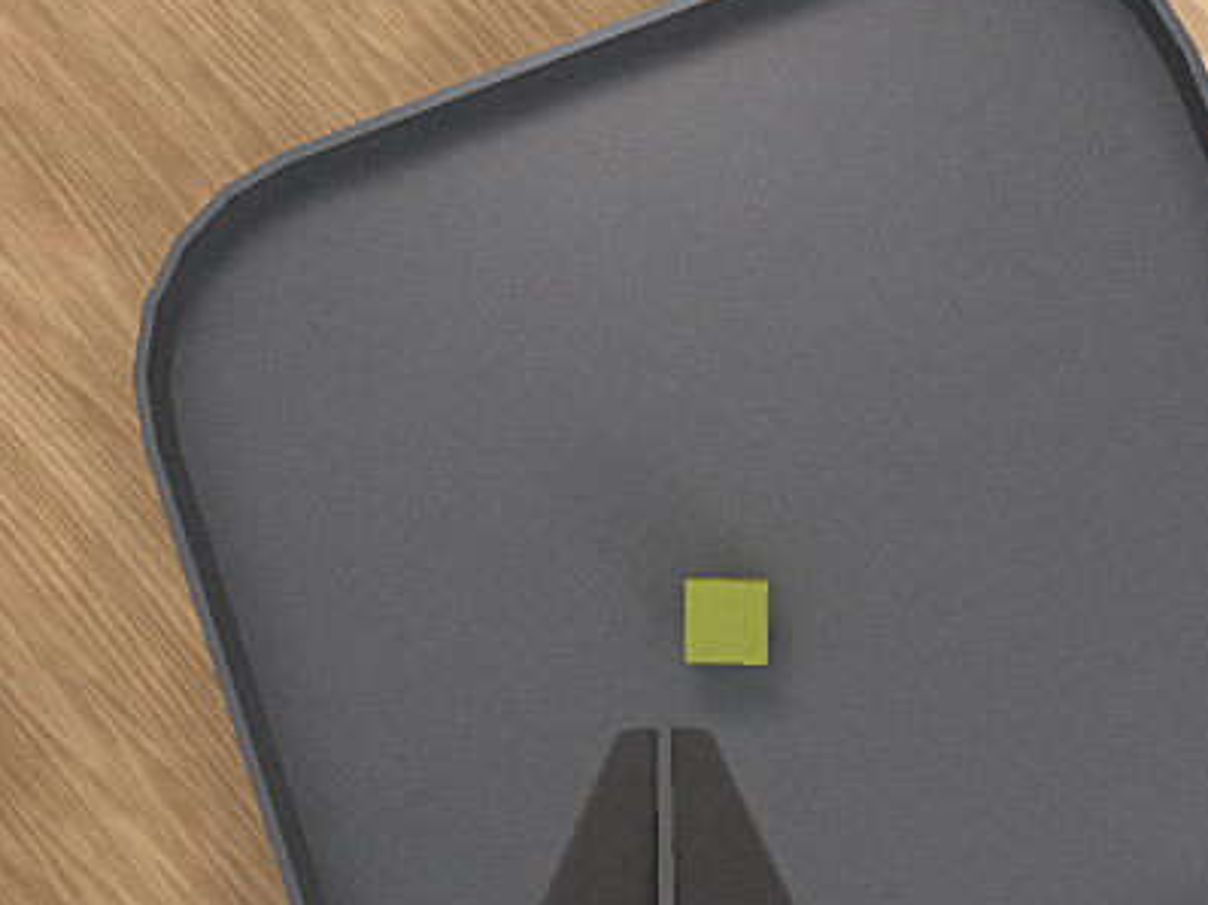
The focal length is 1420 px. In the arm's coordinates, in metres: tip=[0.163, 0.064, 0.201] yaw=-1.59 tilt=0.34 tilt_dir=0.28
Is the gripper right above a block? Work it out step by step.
Block: at (726, 621)
Where the gripper would land: (759, 595)
Error right in the picture ≈ -0.009 m
Error up in the picture ≈ -0.007 m
Picture right, in the arm's axes = (cos(yaw), sin(yaw)) = (cos(-1.59), sin(-1.59)) = (-0.019, -1.000)
Picture up, in the arm's axes = (-sin(yaw), cos(yaw)) = (1.000, -0.019)
Move = error right × picture right + error up × picture up = -0.009 × (-0.019, -1.000) + (-0.007) × (1.000, -0.019) = (-0.007, 0.009) m
Goal = tip + move = (0.163, 0.064) + (-0.007, 0.009) = (0.156, 0.073) m
Length of the move = √((-0.007)² + 0.009²) = 0.011 m
Lined up (within 0.02 m)? 0.011 < 0.02, so yes
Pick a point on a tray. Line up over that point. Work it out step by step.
Tray: at (851, 393)
Where the gripper would land: (759, 595)
Error right in the picture ≈ 0.025 m
Error up in the picture ≈ 0.053 m
Picture right, in the arm's axes = (cos(yaw), sin(yaw)) = (cos(-1.59), sin(-1.59)) = (-0.019, -1.000)
Picture up, in the arm's axes = (-sin(yaw), cos(yaw)) = (1.000, -0.019)
Move = error right × picture right + error up × picture up = 0.025 × (-0.019, -1.000) + 0.053 × (1.000, -0.019) = (0.053, -0.026) m
Goal = tip + move = (0.163, 0.064) + (0.053, -0.026) = (0.216, 0.038) m
Length of the move = √(0.053² + (-0.026)²) = 0.059 m
Lined up before moving (within 0.02 m)? 0.059 ≥ 0.02, so no
